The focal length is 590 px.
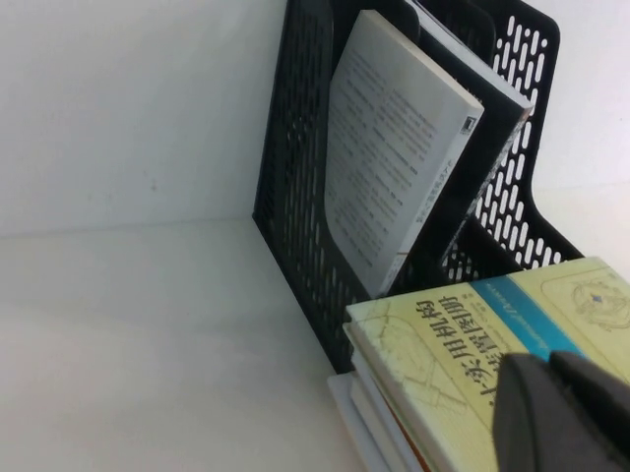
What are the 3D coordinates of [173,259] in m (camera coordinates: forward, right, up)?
(0.635, -0.147, -0.016)

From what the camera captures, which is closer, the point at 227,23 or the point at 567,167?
the point at 227,23

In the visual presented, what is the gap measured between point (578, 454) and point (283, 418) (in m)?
0.442

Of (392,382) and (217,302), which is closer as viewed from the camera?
(392,382)

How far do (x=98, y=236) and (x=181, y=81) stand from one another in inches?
7.72

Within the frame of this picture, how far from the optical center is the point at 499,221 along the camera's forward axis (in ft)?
2.050

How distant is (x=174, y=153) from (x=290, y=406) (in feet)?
0.943

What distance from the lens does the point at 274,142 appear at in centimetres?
61.9

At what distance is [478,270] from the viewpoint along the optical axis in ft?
2.052

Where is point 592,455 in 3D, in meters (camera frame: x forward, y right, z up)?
(0.076, 0.035, -0.027)

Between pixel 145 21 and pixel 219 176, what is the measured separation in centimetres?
18.5

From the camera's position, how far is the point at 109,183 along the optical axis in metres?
0.619

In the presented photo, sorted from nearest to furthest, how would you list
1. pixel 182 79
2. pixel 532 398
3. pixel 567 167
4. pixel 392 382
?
pixel 532 398, pixel 392 382, pixel 182 79, pixel 567 167

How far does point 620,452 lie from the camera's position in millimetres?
80

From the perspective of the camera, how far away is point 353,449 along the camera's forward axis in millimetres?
483

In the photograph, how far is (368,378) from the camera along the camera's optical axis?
17.14 inches

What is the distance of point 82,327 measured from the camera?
0.550 m
